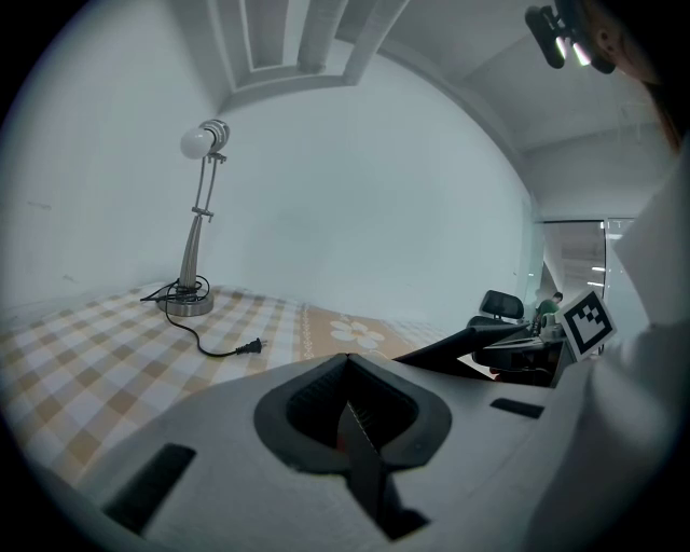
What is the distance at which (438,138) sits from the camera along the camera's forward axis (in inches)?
27.70

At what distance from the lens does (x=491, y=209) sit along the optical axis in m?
0.89

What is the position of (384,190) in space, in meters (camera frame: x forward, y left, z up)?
(0.643, -0.171, 0.364)

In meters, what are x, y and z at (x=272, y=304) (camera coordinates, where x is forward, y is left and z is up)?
(0.515, 0.243, -0.101)

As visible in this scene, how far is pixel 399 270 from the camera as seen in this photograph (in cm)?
70.5

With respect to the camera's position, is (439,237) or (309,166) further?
(439,237)

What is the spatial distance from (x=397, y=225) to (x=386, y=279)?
0.24m

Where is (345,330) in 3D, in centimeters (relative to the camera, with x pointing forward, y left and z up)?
(48.7, -0.3, -17.4)

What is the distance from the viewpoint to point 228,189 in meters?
0.48

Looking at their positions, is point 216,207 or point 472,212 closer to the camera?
point 216,207

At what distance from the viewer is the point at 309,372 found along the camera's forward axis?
0.08 meters

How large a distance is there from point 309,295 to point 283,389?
0.56 metres

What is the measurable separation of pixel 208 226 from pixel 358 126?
2.456ft

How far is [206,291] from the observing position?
37.1 centimetres

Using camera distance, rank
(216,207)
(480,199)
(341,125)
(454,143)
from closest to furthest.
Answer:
(216,207) → (341,125) → (454,143) → (480,199)

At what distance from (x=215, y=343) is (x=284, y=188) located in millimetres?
534

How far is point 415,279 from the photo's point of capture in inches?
29.05

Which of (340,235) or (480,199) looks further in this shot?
(480,199)

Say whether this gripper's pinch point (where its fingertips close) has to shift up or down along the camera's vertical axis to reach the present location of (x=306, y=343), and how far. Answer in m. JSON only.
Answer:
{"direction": "down", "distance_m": 0.107}

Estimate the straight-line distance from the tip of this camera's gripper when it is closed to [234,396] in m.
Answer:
0.08

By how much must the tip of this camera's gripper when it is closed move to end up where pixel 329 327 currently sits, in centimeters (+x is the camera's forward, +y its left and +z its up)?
(37.4, 5.5, -10.9)

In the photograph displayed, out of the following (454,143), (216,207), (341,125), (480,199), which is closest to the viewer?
(216,207)

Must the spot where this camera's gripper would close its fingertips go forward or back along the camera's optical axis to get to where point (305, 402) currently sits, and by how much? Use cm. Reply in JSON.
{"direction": "back", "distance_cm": 4.5}

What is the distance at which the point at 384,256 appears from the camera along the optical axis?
0.68m

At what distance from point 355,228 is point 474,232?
81.3 centimetres

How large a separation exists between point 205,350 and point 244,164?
0.62m

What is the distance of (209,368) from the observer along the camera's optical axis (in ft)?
0.60
